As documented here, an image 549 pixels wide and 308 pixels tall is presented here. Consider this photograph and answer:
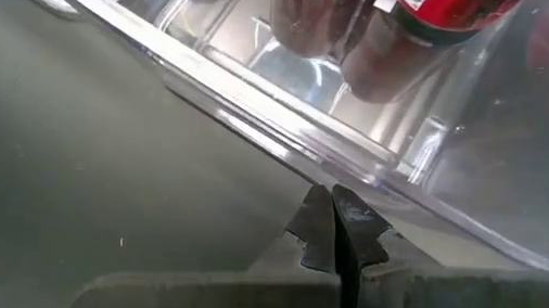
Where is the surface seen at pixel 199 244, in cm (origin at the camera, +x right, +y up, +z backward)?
(-3.4, -4.0, -16.0)

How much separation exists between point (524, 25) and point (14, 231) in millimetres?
285

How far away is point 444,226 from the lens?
0.173 m

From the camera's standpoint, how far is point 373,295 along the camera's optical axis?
2.40 inches

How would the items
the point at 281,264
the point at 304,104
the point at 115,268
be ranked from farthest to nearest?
the point at 304,104, the point at 115,268, the point at 281,264

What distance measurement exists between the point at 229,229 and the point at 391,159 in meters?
0.088

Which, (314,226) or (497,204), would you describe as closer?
(314,226)

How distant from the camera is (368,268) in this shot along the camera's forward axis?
0.063 meters

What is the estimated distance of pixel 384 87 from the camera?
0.187 metres

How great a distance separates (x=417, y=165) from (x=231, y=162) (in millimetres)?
95

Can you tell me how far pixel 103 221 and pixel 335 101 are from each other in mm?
126

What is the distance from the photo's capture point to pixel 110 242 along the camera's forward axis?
15.9 cm

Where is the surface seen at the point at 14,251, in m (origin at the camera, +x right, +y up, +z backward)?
(-0.112, -0.042, -0.157)

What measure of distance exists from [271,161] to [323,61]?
0.208 feet

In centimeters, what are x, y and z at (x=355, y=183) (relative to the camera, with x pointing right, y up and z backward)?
(4.1, -1.5, -17.6)

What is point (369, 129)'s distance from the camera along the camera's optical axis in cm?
18.2

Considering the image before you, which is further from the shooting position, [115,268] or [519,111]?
[519,111]

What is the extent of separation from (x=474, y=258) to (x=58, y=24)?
0.794ft

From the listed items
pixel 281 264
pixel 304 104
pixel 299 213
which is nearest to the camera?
pixel 281 264

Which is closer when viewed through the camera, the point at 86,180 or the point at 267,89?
the point at 86,180

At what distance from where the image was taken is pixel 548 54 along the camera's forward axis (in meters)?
0.195

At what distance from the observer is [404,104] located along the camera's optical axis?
186 millimetres

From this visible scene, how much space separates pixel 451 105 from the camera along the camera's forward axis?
0.188 m
